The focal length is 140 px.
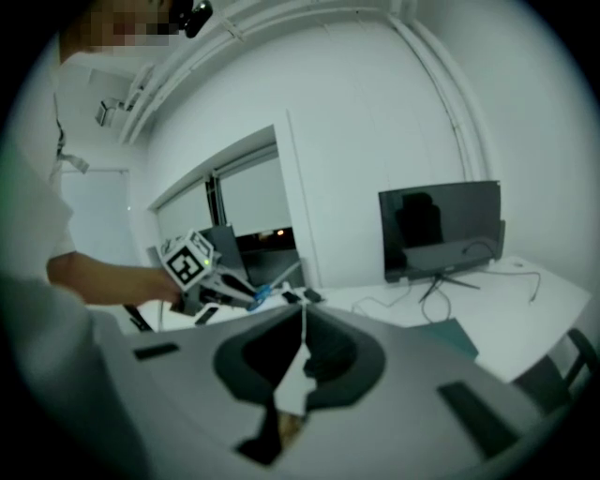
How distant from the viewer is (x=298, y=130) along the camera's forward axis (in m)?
0.720

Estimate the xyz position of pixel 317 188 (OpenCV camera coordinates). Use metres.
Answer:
(0.083, -0.275, 0.763)

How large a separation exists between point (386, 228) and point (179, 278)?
24.41 inches

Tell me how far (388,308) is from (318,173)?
0.748 m

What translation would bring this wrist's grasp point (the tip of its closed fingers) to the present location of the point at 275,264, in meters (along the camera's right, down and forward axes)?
(-0.155, 0.107, 0.715)

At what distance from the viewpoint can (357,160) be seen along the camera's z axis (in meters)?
0.678

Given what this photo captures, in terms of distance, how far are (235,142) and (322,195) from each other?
28.49 inches

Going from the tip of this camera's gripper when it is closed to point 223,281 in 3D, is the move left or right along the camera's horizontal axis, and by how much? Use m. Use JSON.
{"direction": "left", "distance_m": 0.163}

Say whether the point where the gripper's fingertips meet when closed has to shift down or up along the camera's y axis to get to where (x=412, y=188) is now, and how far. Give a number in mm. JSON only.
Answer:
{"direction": "up", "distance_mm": 233}

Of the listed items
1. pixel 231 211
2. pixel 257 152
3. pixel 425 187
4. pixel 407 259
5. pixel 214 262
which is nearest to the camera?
pixel 214 262

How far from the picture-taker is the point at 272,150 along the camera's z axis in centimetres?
94.7

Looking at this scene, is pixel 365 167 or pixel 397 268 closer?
pixel 397 268

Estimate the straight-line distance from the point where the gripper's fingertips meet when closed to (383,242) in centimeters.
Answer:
52.5

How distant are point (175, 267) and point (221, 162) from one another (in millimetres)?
1204

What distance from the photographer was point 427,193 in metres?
0.412

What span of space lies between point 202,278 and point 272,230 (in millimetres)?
873

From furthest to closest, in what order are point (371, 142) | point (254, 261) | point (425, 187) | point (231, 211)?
point (231, 211), point (254, 261), point (371, 142), point (425, 187)

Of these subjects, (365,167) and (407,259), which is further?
(365,167)

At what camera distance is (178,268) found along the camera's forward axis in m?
0.184

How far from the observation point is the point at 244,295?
264 mm

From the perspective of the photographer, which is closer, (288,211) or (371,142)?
(371,142)

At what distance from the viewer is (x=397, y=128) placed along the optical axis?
57.8 centimetres

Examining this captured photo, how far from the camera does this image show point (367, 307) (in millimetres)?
549

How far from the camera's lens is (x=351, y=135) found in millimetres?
656

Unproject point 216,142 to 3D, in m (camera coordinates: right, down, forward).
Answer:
(-0.673, -0.749, 0.876)

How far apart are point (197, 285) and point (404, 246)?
655mm

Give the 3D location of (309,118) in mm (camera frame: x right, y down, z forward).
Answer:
(43, -706, 689)
